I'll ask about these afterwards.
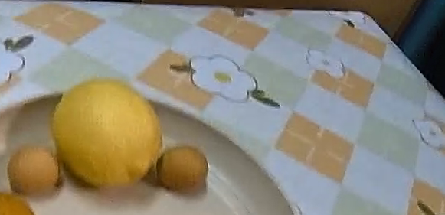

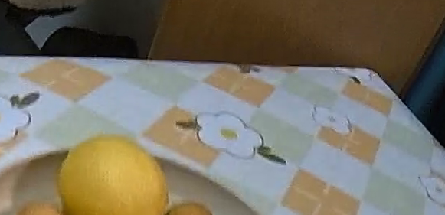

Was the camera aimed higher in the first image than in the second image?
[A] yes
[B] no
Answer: B
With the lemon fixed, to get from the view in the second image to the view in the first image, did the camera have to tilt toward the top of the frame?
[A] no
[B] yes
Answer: A
